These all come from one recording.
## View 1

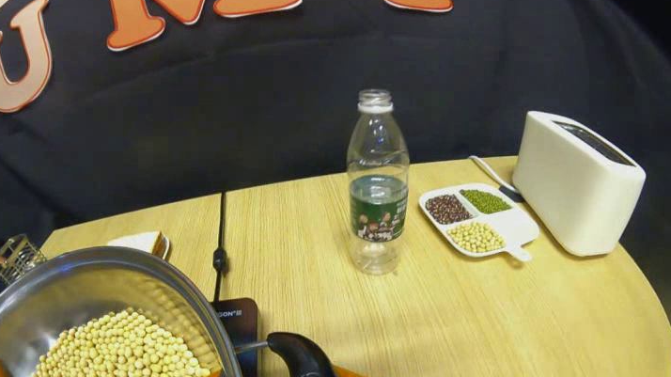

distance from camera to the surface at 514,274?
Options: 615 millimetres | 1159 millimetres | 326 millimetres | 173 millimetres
326 millimetres
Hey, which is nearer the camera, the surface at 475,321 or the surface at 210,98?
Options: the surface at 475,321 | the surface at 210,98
the surface at 475,321
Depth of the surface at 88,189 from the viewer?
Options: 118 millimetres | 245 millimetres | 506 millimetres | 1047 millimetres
506 millimetres
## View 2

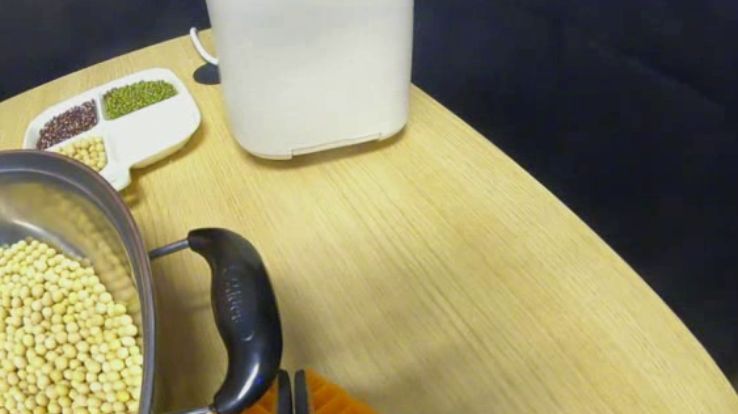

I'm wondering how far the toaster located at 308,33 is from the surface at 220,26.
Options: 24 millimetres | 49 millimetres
49 millimetres
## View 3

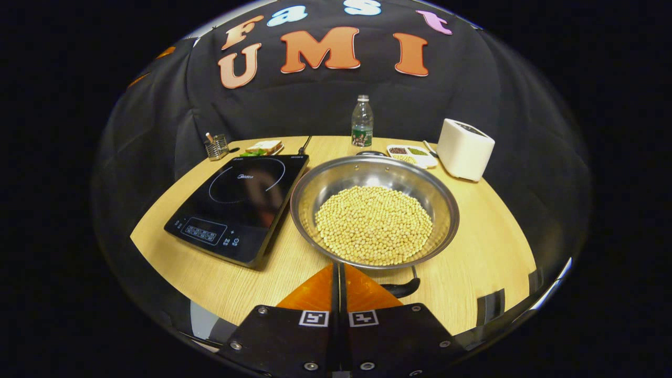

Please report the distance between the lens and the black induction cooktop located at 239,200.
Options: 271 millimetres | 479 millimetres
271 millimetres
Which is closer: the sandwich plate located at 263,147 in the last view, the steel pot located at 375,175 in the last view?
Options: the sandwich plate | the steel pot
the steel pot
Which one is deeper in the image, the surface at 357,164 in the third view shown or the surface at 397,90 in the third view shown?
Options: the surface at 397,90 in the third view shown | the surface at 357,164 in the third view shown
the surface at 397,90 in the third view shown
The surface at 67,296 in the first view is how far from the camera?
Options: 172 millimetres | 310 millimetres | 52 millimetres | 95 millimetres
172 millimetres
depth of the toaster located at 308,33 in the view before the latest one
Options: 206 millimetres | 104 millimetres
206 millimetres
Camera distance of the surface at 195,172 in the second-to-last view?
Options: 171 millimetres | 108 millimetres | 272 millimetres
272 millimetres
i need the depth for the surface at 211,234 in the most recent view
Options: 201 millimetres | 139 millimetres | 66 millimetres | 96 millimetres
201 millimetres
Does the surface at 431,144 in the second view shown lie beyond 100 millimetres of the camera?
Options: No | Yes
Yes
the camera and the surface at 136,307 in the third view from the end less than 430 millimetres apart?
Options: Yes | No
Yes
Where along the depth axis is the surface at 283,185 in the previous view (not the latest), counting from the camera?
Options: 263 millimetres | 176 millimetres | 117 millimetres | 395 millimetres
263 millimetres
